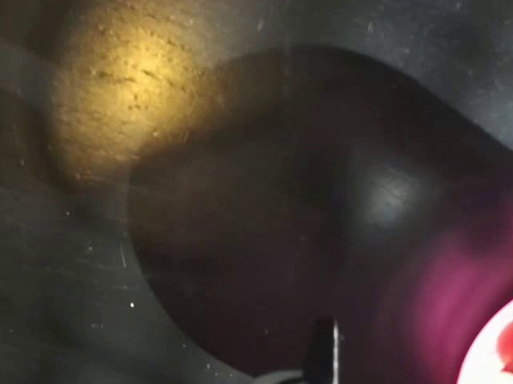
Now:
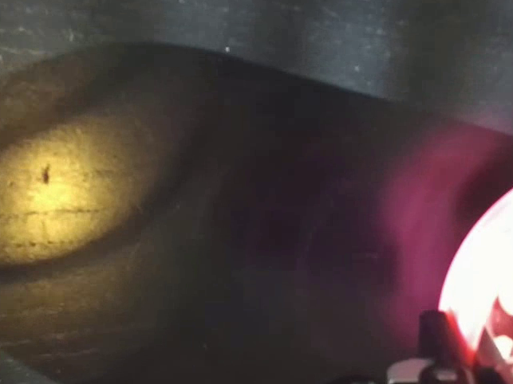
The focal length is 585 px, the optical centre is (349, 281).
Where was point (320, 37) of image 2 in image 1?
[481, 105]
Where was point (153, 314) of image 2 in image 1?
[231, 287]
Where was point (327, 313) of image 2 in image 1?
[383, 343]
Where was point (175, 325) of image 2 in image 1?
[246, 303]
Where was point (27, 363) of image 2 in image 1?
[107, 288]
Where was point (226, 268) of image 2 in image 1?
[311, 273]
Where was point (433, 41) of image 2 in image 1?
out of view
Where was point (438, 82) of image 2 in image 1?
out of view
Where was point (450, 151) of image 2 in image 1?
out of view
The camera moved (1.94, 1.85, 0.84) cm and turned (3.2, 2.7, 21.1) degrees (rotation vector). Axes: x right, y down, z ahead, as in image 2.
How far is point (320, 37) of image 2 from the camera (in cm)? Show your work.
In image 1: (481, 105)
Lens distortion: small
With the camera's turn undone = (481, 105) rotated by (-3.2, -2.7, -21.1) degrees = (387, 111)
Shift in y = 111 - 37 = 74 px
Pixels from centre = 111 - 281 = -170 px
Depth = (focal length * move down - pixels from centre * move ahead) / shift = (585 * 1.85 - (-170) * 0.84) / 74 = (1082.25 - (-142.8)) / 74 = 1225.05 / 74 = 16.6 cm
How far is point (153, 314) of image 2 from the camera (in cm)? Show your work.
In image 1: (231, 287)
Lens distortion: small
With the camera's turn undone = (231, 287) rotated by (-3.2, -2.7, -21.1) degrees = (218, 367)
Shift in x = 218 - 153 = 65 px
Pixels from centre = 218 - 349 = -131 px
Depth = (focal length * move right - pixels from centre * move ahead) / shift = (585 * 1.94 - (-131) * 0.84) / 65 = (1134.9 - (-110.04)) / 65 = 1244.94 / 65 = 19.2 cm
